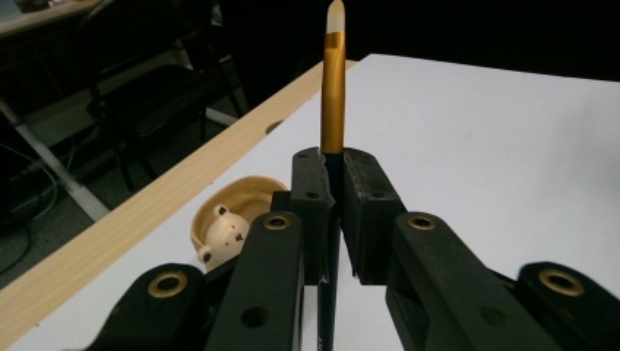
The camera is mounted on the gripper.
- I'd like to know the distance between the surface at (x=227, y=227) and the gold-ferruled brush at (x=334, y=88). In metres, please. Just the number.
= 0.122
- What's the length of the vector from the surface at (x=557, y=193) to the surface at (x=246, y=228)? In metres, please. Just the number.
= 0.294
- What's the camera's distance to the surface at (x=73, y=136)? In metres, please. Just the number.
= 1.647
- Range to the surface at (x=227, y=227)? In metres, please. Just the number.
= 0.188
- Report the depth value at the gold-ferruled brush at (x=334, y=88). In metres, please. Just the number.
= 0.097
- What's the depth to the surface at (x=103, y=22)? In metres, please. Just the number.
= 0.778
